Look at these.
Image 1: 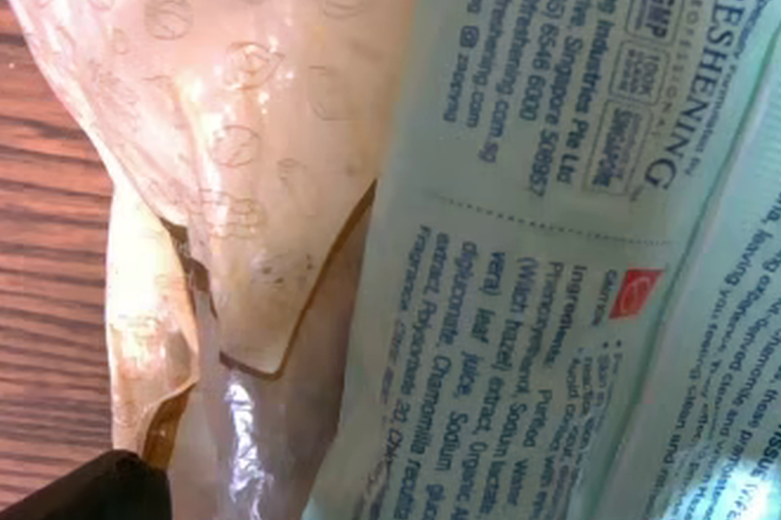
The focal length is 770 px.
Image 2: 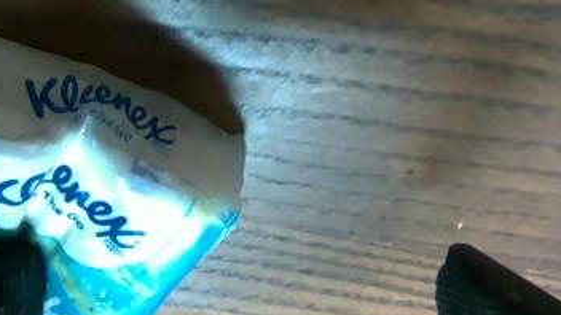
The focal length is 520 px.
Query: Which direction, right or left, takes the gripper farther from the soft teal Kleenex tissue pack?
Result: right
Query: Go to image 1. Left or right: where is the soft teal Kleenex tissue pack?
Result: right
